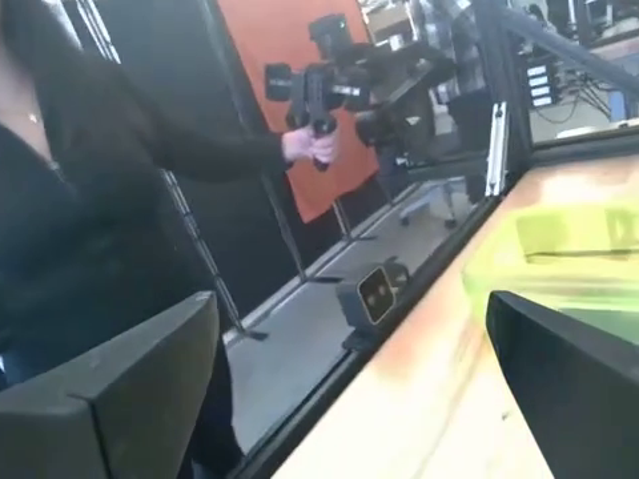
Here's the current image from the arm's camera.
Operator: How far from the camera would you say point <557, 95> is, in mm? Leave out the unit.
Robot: 1822
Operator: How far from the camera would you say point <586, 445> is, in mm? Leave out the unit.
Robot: 75
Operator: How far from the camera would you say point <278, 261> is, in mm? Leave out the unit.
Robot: 2495
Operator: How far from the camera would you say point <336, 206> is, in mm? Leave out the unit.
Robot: 2742
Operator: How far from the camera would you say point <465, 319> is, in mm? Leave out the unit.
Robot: 374
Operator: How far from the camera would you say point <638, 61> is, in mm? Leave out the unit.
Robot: 1543
